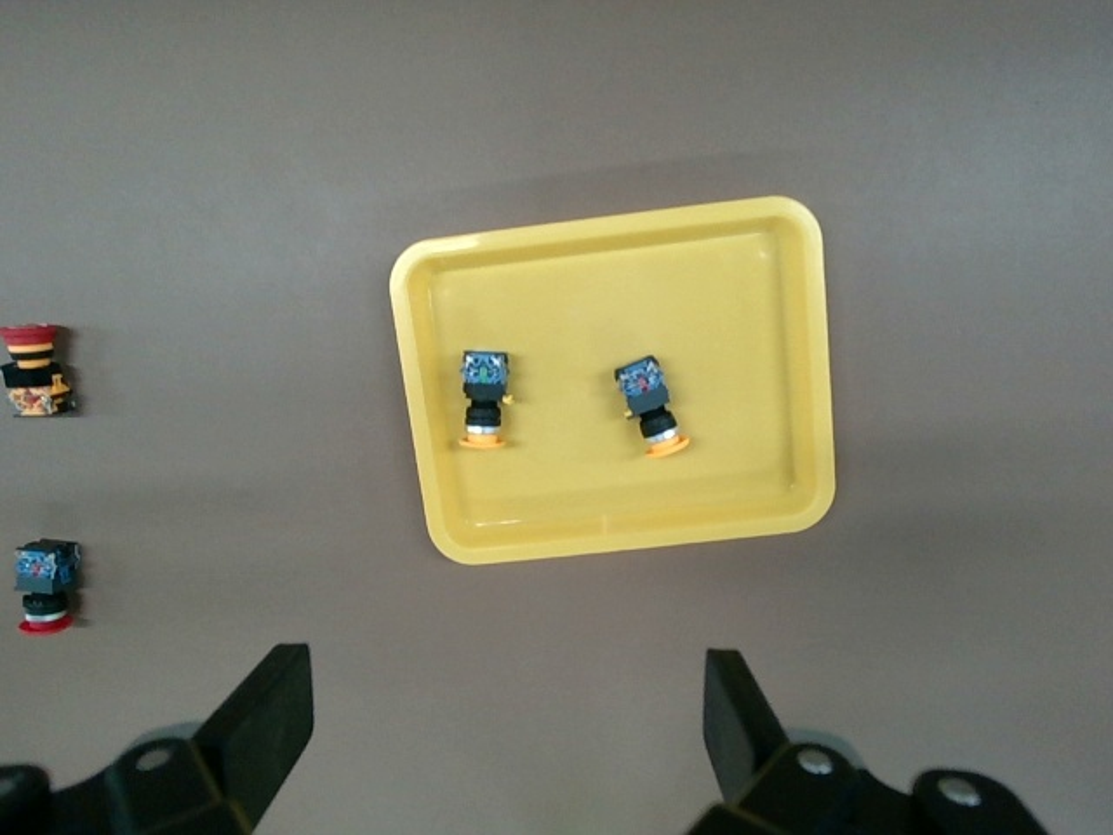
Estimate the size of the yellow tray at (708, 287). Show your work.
Real size ≈ 33.6 cm
Edges: (409, 406), (829, 358)
Size in pixels = sqrt((829 - 409)^2 + (406 - 358)^2) = 423 px
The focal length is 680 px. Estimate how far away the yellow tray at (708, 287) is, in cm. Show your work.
Depth = focal length * real size / size in pixels = 680 * 33.6 / 423 = 54.0 cm
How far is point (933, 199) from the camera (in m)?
0.525
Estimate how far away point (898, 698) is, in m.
0.596
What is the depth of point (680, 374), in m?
0.556
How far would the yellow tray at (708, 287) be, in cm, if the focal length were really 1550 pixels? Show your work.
Depth = focal length * real size / size in pixels = 1550 * 33.6 / 423 = 123.1 cm
